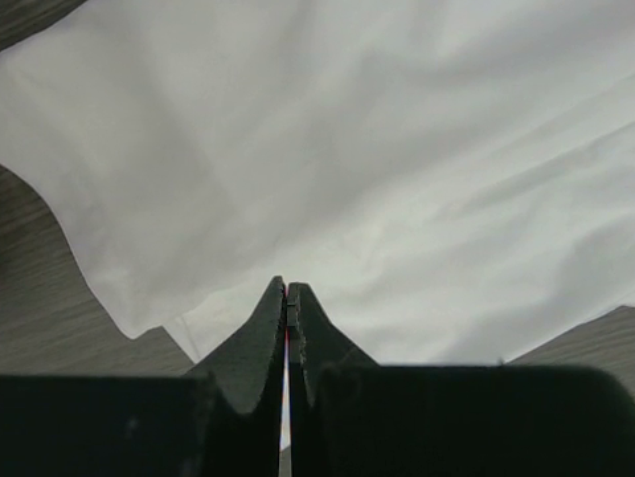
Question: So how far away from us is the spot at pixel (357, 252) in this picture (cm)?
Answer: Close to 21.7 cm.

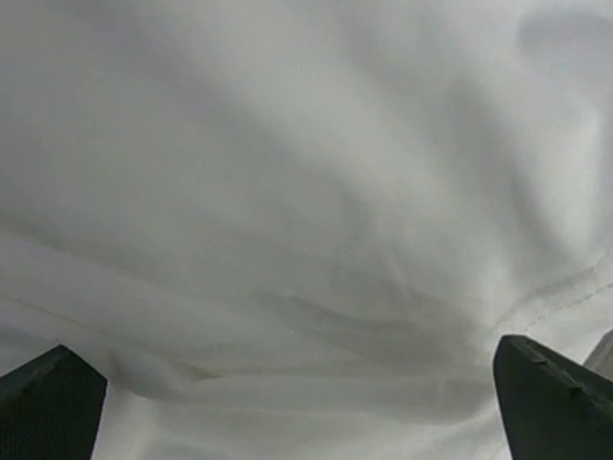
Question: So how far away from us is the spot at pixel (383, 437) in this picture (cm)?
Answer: Close to 16.8 cm.

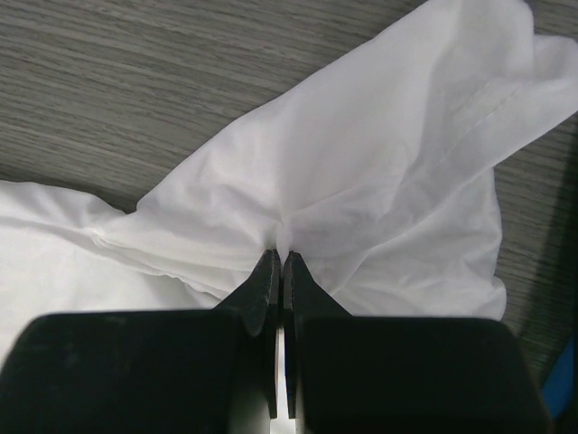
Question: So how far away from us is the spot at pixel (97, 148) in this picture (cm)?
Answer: Close to 15.4 cm.

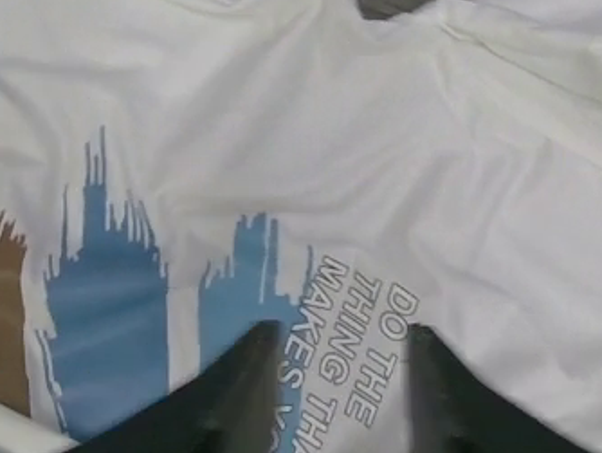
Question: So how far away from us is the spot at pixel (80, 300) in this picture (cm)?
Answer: Close to 27.7 cm.

